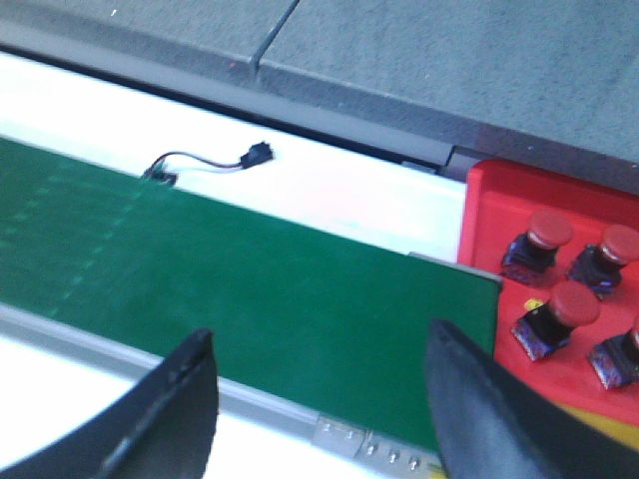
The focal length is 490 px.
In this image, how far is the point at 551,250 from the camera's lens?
17.44 inches

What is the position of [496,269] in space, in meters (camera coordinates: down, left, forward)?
(0.042, -0.180, 0.493)

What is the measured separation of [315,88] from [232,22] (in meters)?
0.13

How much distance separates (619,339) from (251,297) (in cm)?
30.7

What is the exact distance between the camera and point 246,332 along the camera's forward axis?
36.0 cm

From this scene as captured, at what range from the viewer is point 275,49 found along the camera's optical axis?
52.6 centimetres

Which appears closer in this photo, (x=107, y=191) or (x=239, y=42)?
(x=107, y=191)

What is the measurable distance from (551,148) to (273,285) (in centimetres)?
30.3

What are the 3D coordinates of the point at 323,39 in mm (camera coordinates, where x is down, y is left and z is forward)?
(-208, -9, 546)

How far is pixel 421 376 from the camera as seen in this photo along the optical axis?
35.0cm

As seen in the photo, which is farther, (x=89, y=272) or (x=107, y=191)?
(x=107, y=191)

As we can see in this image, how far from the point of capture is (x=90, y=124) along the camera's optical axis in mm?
571

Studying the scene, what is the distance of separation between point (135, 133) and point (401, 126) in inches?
11.88

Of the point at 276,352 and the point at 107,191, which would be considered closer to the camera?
the point at 276,352

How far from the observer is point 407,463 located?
325 millimetres

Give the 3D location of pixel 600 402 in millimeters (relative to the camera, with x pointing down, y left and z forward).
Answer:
(137, -223, 388)

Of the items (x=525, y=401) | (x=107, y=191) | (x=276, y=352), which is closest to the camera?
(x=525, y=401)

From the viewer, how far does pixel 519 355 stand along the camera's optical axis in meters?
0.44

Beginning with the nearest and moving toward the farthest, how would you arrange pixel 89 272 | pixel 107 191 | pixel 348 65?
pixel 89 272
pixel 107 191
pixel 348 65

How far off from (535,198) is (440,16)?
0.806 ft

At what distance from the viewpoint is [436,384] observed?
0.10 meters

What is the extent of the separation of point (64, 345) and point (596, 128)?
0.53 metres

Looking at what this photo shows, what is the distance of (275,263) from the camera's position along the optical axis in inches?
15.62
